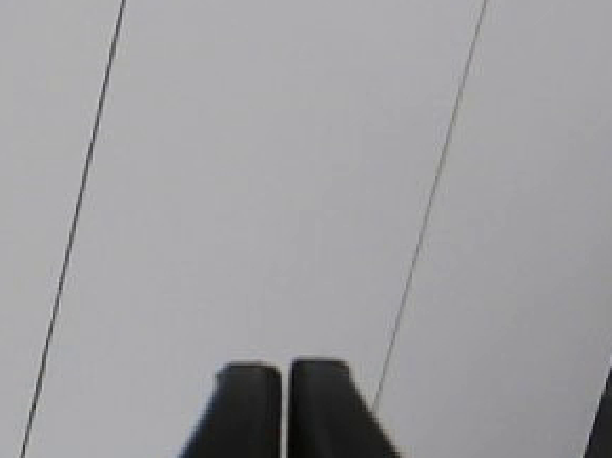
Q: what depth is pixel (451,391) at
Answer in centimeters.
A: 129.4 cm.
Q: Distance from camera to pixel (522,78) minus distance to pixel (95,11): what is it, in centimeters?
A: 28.0 cm.
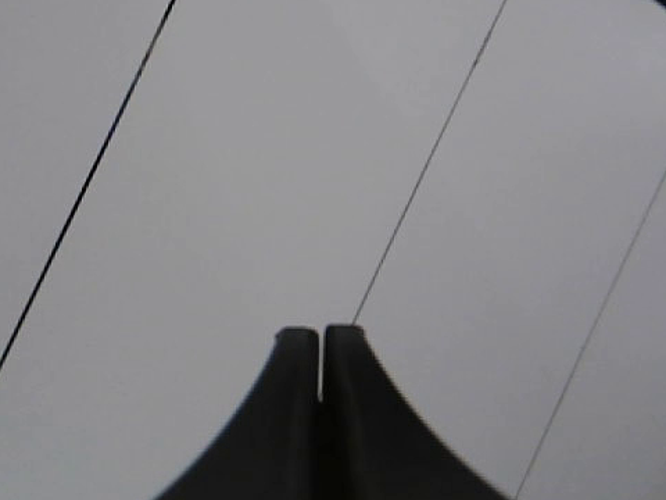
Q: what depth is pixel (171,135) at
Answer in centimeters.
A: 84.0 cm.
